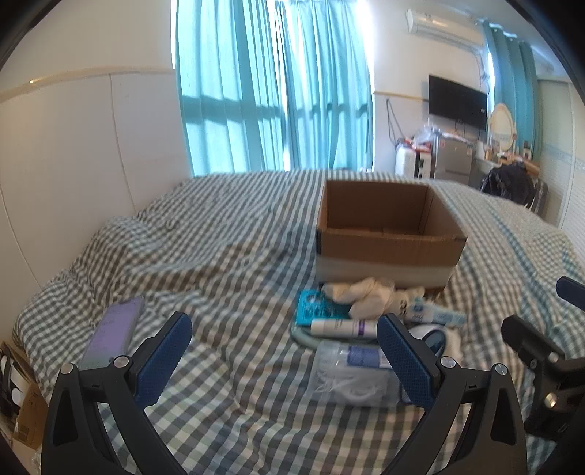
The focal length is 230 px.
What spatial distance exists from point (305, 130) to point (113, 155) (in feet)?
6.763

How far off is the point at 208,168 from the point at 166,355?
1170 mm

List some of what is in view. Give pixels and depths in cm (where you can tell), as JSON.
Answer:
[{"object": "flat lilac slab", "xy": [113, 332], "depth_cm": 22.5}, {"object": "smooth white cylindrical tube", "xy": [342, 326], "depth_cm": 24.7}, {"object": "crinkly teal packet", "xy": [316, 308], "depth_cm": 29.8}, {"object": "glossy clear plastic pouch", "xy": [347, 376]}]

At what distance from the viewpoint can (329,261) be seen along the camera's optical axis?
0.293 metres

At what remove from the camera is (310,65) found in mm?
1711

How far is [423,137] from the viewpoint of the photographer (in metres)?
1.587

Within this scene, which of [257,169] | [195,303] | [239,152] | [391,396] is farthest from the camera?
[257,169]

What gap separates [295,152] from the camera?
2.266 meters

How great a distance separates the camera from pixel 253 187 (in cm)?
68.6

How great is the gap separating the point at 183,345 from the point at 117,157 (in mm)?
680

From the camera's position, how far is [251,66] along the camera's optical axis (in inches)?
46.87

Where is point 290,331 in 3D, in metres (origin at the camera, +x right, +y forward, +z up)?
(0.008, 0.278, -0.105)

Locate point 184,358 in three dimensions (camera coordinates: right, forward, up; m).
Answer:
(-0.114, 0.218, -0.124)

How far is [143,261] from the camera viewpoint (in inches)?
15.49

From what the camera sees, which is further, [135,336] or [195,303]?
[195,303]

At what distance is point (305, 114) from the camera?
2031 millimetres

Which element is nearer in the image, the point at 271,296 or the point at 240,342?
the point at 240,342

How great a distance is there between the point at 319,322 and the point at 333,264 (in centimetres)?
8.0
